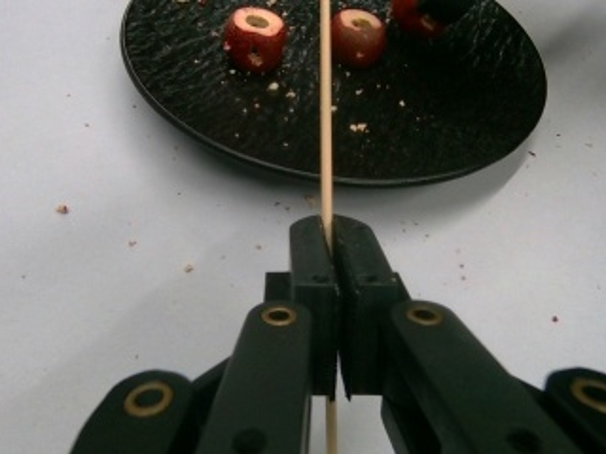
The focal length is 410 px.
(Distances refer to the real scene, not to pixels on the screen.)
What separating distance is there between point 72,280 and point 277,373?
11.2cm

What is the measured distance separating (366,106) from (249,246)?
9.0 cm

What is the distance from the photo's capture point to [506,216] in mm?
180

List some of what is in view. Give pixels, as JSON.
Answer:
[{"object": "wooden skewer", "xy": [324, 114]}]

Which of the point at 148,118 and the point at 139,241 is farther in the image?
the point at 148,118

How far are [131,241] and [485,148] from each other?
0.145m

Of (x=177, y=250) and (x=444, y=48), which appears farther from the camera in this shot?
(x=444, y=48)

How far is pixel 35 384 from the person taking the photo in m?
0.119

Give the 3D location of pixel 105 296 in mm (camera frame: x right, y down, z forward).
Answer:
(-68, 24, 138)

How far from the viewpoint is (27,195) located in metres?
0.156

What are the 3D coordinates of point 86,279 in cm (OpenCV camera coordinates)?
(-7.6, 1.8, 14.0)

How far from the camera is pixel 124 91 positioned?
0.196 m

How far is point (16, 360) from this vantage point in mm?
123

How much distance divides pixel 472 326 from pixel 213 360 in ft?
0.298

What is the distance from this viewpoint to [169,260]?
0.148m

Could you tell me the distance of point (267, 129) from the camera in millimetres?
171

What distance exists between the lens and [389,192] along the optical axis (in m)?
0.179

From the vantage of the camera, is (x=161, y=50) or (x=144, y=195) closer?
(x=144, y=195)
